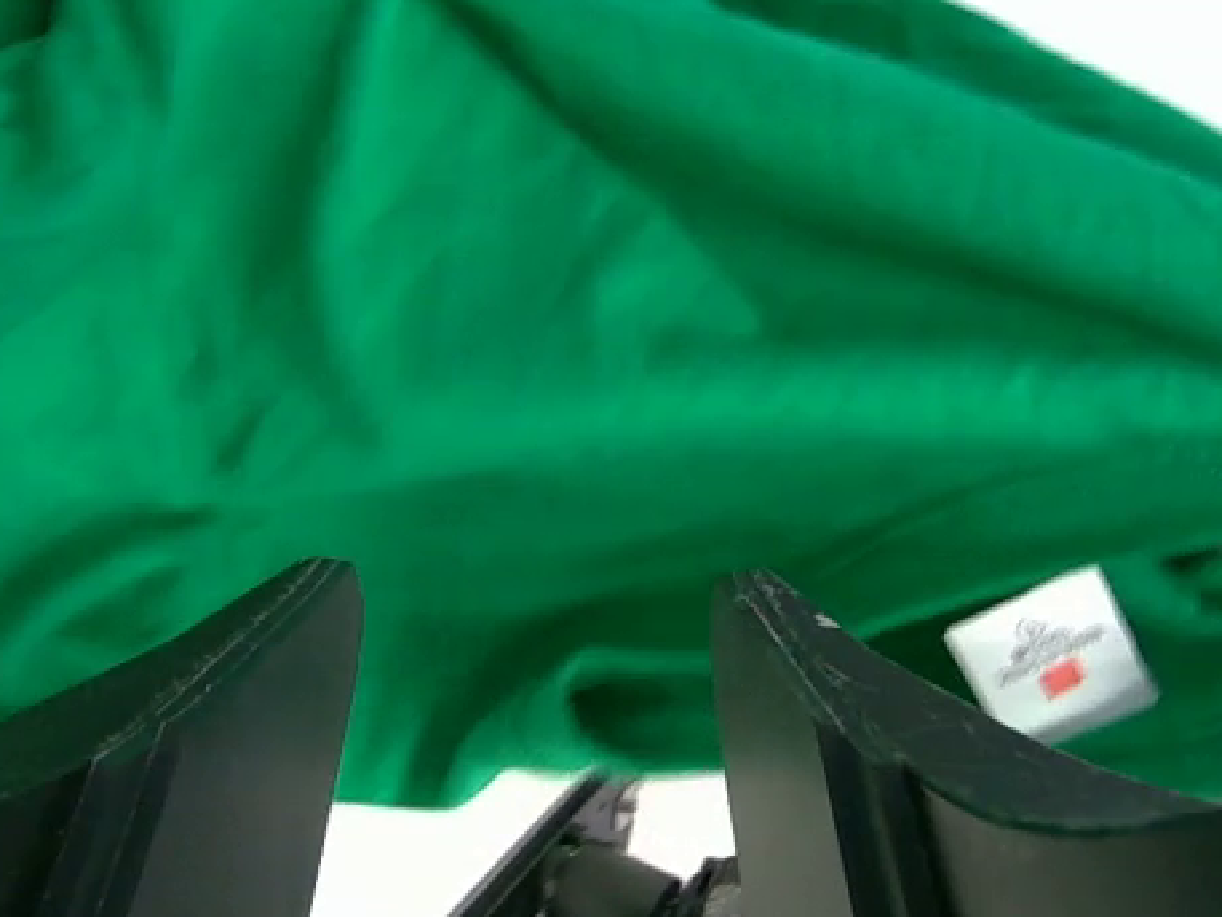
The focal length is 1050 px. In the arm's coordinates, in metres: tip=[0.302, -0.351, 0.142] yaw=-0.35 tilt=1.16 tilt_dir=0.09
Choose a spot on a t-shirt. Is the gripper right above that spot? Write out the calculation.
T-shirt: at (244, 193)
Going straight down, the gripper lands at: (4, 434)
Error right in the image ≈ 0.046 m
Error up in the image ≈ 0.037 m
Image right, in the arm's axes = (cos(yaw), sin(yaw)) = (cos(-0.35), sin(-0.35)) = (0.939, -0.343)
Image up, in the arm's axes = (-sin(yaw), cos(yaw)) = (0.343, 0.939)
Move = error right · image right + error up · image up = 0.046 · (0.939, -0.343) + 0.037 · (0.343, 0.939) = (0.056, 0.019) m
Goal = tip + move = (0.302, -0.351) + (0.056, 0.019) = (0.358, -0.332) m
Distance to move = √(0.056² + 0.019²) = 0.059 m
Lined up (within 0.02 m)? 0.059 ≥ 0.02, so no
